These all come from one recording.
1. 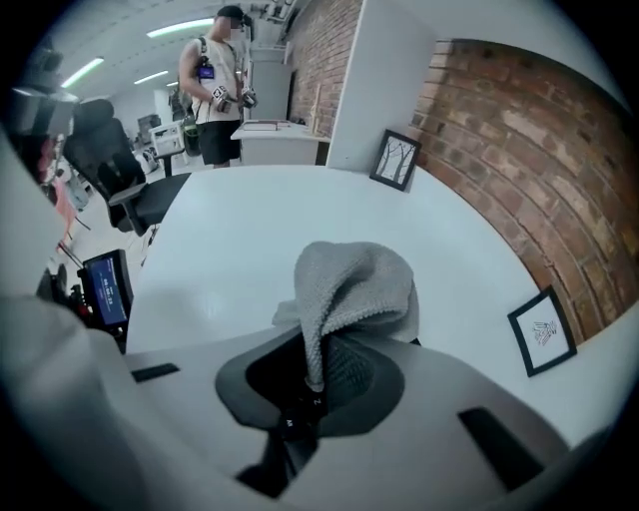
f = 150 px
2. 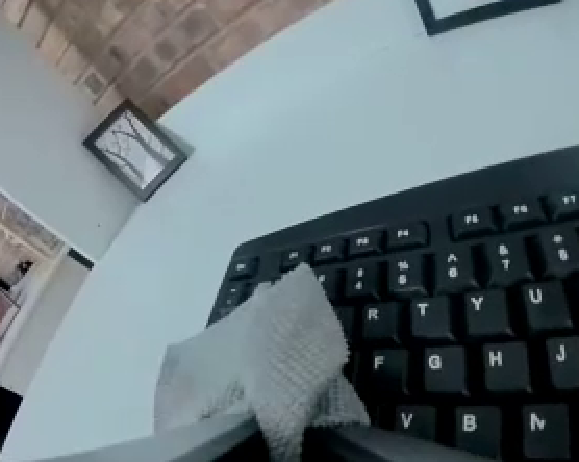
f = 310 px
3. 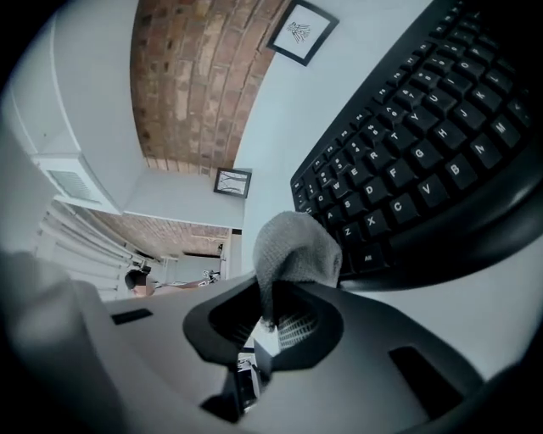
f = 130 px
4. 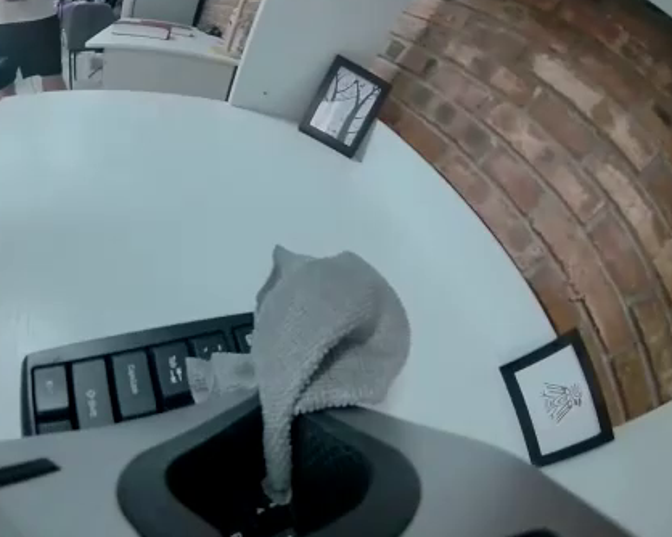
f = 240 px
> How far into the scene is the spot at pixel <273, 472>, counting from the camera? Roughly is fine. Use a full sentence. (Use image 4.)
The distance between the lens and the spot at pixel <273, 472> is 0.08 metres.
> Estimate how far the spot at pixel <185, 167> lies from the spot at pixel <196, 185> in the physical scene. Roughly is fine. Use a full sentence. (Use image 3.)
The direct distance between the spot at pixel <196, 185> and the spot at pixel <185, 167> works out to 0.17 metres.
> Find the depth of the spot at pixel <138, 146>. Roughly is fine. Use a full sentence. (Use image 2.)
The distance between the camera and the spot at pixel <138, 146> comes out to 0.52 metres.
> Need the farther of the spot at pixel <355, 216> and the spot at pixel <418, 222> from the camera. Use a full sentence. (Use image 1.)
Depth comparison of the spot at pixel <355, 216> and the spot at pixel <418, 222>: the farther is the spot at pixel <418, 222>.
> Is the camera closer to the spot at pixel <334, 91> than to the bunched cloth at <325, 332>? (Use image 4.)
no
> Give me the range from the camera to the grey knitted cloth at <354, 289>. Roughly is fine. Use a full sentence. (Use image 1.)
From the lens, the grey knitted cloth at <354, 289> is about 0.10 metres away.
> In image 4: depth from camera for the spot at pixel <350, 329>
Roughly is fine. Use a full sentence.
The range from the camera to the spot at pixel <350, 329> is 0.10 metres.
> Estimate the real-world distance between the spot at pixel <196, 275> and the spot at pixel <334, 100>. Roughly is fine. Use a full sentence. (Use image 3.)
The segment joining the spot at pixel <196, 275> and the spot at pixel <334, 100> has a length of 2.82 metres.
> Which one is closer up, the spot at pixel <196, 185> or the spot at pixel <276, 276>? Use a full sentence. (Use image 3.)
Between the spot at pixel <196, 185> and the spot at pixel <276, 276>, the one that comes first in depth is the spot at pixel <276, 276>.
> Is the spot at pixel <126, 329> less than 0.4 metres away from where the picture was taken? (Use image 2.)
yes
